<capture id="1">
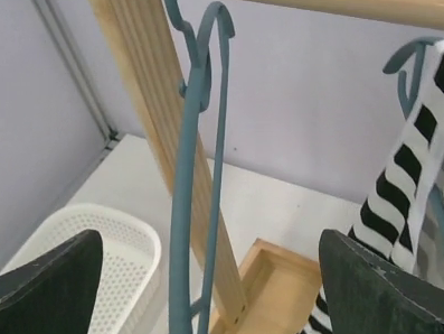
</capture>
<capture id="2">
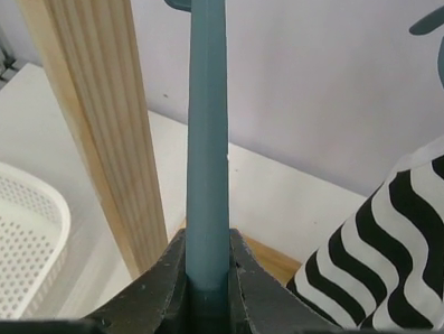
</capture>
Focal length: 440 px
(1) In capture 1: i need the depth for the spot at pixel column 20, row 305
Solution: Measured from the camera, the spot at pixel column 20, row 305 is 8.5 cm away.
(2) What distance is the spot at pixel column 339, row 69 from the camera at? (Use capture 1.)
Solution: The camera is separated from the spot at pixel column 339, row 69 by 60.8 cm.
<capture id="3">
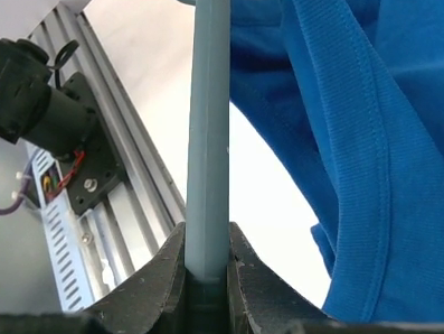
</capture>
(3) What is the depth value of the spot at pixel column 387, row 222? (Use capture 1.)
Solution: The picture puts the spot at pixel column 387, row 222 at a depth of 37.6 cm.
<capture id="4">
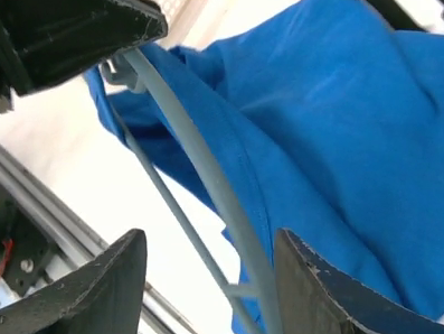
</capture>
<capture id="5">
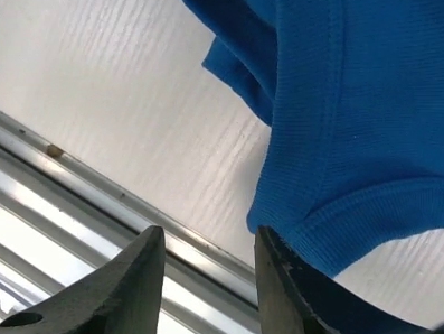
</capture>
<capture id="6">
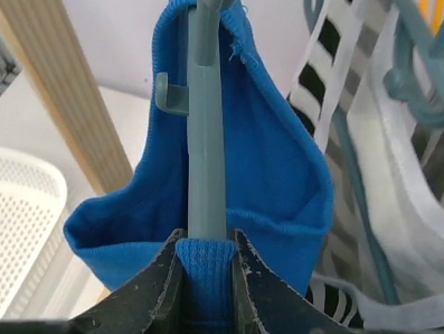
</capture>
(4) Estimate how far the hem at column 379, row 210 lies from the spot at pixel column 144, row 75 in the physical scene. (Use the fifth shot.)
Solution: Between the spot at pixel column 144, row 75 and the hem at column 379, row 210, the distance is 12.8 cm.
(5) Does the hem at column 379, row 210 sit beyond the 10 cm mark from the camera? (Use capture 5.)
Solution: Yes.
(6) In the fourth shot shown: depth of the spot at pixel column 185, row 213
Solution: In camera coordinates, the spot at pixel column 185, row 213 has a depth of 38.2 cm.
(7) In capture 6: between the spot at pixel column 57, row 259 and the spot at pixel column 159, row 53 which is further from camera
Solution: Of the spot at pixel column 57, row 259 and the spot at pixel column 159, row 53, the more distant from the viewpoint is the spot at pixel column 57, row 259.
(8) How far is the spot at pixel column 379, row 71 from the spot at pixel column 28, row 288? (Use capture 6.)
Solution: Between the spot at pixel column 379, row 71 and the spot at pixel column 28, row 288, the distance is 54.7 cm.
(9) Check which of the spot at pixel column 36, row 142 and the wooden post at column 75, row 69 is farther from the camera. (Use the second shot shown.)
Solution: Comparing the wooden post at column 75, row 69 and the spot at pixel column 36, row 142, the more distant object is the spot at pixel column 36, row 142.
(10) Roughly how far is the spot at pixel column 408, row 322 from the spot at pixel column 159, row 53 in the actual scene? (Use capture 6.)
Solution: The straight-line distance between the spot at pixel column 408, row 322 and the spot at pixel column 159, row 53 is 15.8 cm.
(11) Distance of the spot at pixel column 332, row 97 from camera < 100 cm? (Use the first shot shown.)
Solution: Yes.
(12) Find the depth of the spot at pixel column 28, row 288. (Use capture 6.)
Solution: The spot at pixel column 28, row 288 has a depth from the camera of 59.9 cm.
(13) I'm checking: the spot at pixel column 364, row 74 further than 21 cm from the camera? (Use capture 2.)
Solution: Yes.
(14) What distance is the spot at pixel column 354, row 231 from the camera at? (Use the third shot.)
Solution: By my estimate, the spot at pixel column 354, row 231 is 19.0 cm from the camera.
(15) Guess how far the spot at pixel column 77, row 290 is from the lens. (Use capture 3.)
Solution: The depth at the spot at pixel column 77, row 290 is 39.7 cm.
